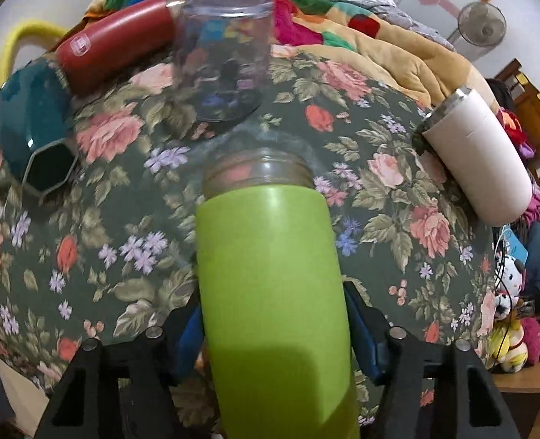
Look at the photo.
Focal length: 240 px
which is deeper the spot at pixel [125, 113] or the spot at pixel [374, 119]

The spot at pixel [374, 119].

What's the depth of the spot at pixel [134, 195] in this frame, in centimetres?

13.1 cm.

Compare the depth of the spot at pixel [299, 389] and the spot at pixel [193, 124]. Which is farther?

The spot at pixel [193, 124].

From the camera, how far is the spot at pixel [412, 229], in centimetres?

16.6 cm.

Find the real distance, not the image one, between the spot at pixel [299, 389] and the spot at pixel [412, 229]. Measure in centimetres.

15.6 cm.

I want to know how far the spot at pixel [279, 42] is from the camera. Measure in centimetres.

33.5 cm.

